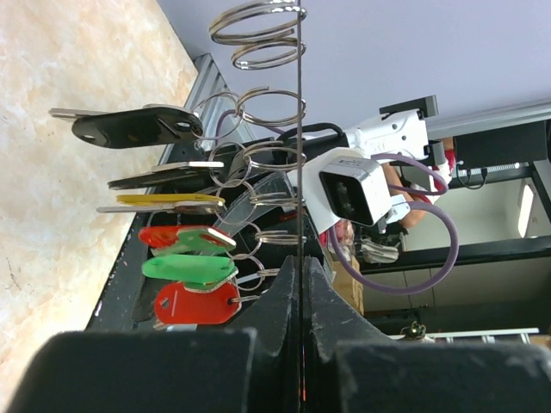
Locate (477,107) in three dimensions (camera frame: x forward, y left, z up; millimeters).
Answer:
(775, -439, 215)

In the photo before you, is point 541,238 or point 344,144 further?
point 541,238

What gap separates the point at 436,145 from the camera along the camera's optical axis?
0.478 m

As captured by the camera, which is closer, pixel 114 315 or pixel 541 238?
pixel 114 315

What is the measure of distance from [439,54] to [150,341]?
787mm

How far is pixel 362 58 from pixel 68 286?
0.617 m

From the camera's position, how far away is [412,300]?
4131 mm

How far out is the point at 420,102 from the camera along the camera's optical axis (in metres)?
0.473

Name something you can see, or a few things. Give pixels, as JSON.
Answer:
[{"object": "keyring", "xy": [275, 120]}]

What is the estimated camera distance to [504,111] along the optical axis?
2.534ft

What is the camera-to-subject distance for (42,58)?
40.4cm

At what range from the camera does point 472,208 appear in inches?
165.42

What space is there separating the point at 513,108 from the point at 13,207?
888 millimetres

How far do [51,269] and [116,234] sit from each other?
94 mm

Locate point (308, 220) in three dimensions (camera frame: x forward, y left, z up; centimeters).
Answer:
(27.8, -2.5, -1.1)

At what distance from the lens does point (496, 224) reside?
13.267ft

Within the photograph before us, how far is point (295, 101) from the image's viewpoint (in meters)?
0.809

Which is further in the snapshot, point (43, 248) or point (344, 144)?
point (43, 248)
